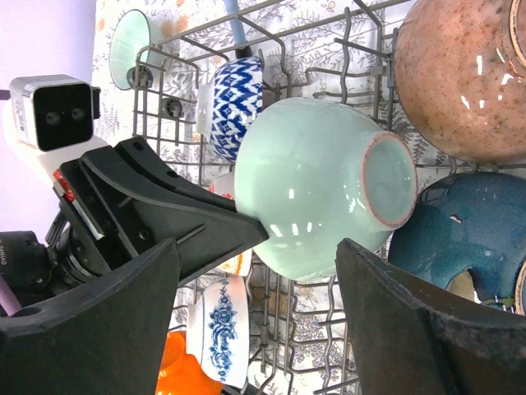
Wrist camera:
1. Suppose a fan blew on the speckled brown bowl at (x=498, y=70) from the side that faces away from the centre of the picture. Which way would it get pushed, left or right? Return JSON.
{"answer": "left"}
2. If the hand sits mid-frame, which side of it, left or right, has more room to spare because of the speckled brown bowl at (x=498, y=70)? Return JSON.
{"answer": "left"}
